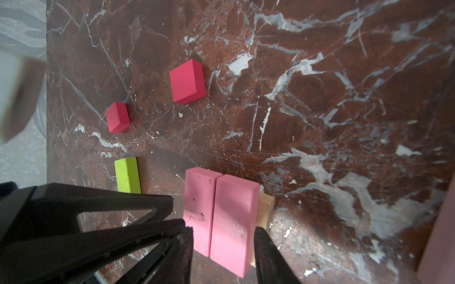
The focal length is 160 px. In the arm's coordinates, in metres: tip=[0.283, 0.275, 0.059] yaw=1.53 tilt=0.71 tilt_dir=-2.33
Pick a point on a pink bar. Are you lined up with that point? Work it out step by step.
Pink bar: pixel (201, 178)
Spot straight below the gripper: (235, 220)
Error right in the image ≈ -0.029 m
Error up in the image ≈ 0.025 m
Image right, in the arm's axes = (cos(yaw), sin(yaw)) = (cos(1.53), sin(1.53)) = (0.041, 0.999)
Image up, in the arm's axes = (-sin(yaw), cos(yaw)) = (-0.999, 0.041)
Move = error right × image right + error up × image up = -0.029 × (0.041, 0.999) + 0.025 × (-0.999, 0.041) = (-0.026, -0.028) m
Target = tip + move = (0.283, 0.275) + (-0.026, -0.028) = (0.257, 0.247) m
Length of the move = √((-0.026)² + (-0.028)²) = 0.038 m
Lined up (within 0.02 m)? 0.038 ≥ 0.02, so no
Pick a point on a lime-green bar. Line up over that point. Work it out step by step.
Lime-green bar: pixel (127, 173)
Spot straight below the gripper: (235, 220)
Error right in the image ≈ -0.161 m
Error up in the image ≈ 0.011 m
Image right, in the arm's axes = (cos(yaw), sin(yaw)) = (cos(1.53), sin(1.53)) = (0.041, 0.999)
Image up, in the arm's axes = (-sin(yaw), cos(yaw)) = (-0.999, 0.041)
Move = error right × image right + error up × image up = -0.161 × (0.041, 0.999) + 0.011 × (-0.999, 0.041) = (-0.018, -0.160) m
Target = tip + move = (0.283, 0.275) + (-0.018, -0.160) = (0.265, 0.115) m
Length of the move = √((-0.018)² + (-0.160)²) = 0.161 m
Lined up already (within 0.02 m)? 0.161 ≥ 0.02, so no
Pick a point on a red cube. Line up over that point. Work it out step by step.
Red cube: pixel (187, 75)
Spot straight below the gripper: (235, 220)
Error right in the image ≈ -0.055 m
Error up in the image ≈ 0.108 m
Image right, in the arm's axes = (cos(yaw), sin(yaw)) = (cos(1.53), sin(1.53)) = (0.041, 0.999)
Image up, in the arm's axes = (-sin(yaw), cos(yaw)) = (-0.999, 0.041)
Move = error right × image right + error up × image up = -0.055 × (0.041, 0.999) + 0.108 × (-0.999, 0.041) = (-0.110, -0.051) m
Target = tip + move = (0.283, 0.275) + (-0.110, -0.051) = (0.173, 0.224) m
Length of the move = √((-0.110)² + (-0.051)²) = 0.121 m
Lined up already (within 0.02 m)? 0.121 ≥ 0.02, so no
